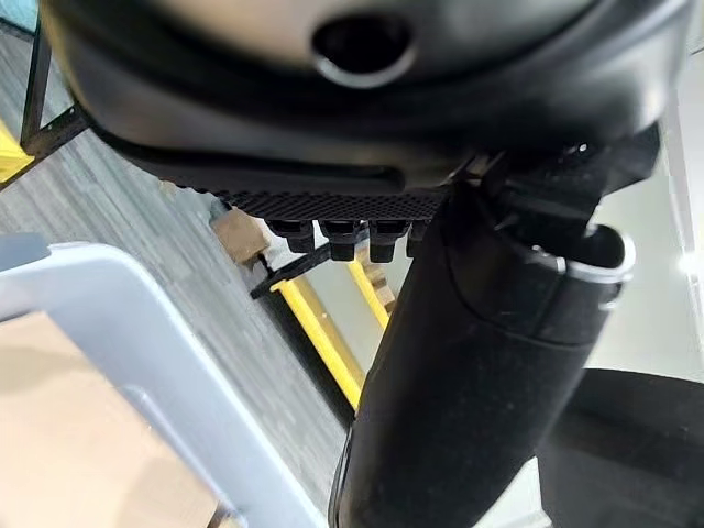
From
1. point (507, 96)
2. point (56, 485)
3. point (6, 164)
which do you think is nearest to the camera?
point (507, 96)

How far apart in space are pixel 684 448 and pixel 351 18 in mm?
263

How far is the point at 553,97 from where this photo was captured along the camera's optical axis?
0.050 metres

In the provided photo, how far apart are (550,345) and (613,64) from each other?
4.8 centimetres

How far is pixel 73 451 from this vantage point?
0.288 metres

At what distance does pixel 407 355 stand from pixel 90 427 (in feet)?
1.242

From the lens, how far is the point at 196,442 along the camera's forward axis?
433 millimetres

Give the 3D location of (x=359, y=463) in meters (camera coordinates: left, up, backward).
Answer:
(0.002, -0.054, -0.097)

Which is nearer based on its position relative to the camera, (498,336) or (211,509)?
(498,336)

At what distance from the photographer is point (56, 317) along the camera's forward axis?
362mm

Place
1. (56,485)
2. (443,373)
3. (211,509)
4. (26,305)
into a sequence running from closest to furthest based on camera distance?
1. (443,373)
2. (56,485)
3. (26,305)
4. (211,509)

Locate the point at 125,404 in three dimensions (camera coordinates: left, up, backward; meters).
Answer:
(0.261, -0.136, -0.363)

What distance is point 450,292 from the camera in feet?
0.229

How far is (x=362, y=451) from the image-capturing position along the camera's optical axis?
96 millimetres

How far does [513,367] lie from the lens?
0.068 meters

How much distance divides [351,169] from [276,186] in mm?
18

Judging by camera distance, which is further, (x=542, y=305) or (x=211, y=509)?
(x=211, y=509)

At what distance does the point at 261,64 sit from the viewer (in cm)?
4.8

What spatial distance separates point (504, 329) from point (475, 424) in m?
0.025

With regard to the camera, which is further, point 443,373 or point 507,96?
point 443,373

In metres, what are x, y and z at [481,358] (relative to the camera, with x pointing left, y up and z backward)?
(-0.024, -0.017, -0.069)

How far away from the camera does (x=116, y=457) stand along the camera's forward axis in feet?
1.053

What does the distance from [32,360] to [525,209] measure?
1.359 ft
